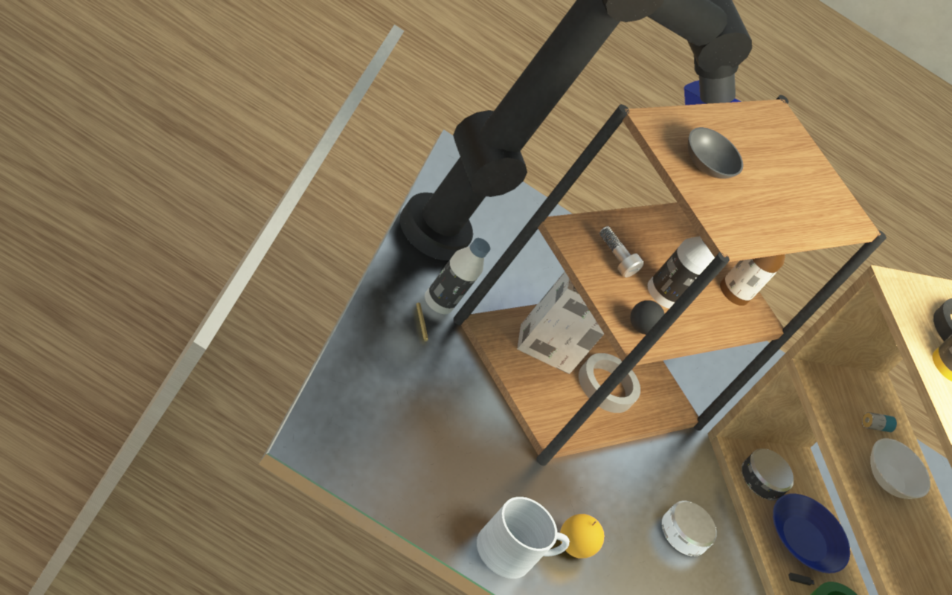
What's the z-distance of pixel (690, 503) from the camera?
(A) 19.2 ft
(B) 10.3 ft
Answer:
B
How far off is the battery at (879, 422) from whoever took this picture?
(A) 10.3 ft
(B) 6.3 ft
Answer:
A
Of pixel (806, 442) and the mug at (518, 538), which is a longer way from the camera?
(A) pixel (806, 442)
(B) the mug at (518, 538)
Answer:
A
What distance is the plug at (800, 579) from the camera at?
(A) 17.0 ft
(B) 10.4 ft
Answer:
B
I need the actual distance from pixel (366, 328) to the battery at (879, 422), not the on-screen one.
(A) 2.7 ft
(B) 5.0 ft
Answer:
A
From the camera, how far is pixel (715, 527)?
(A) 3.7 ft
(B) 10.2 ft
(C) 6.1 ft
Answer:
B
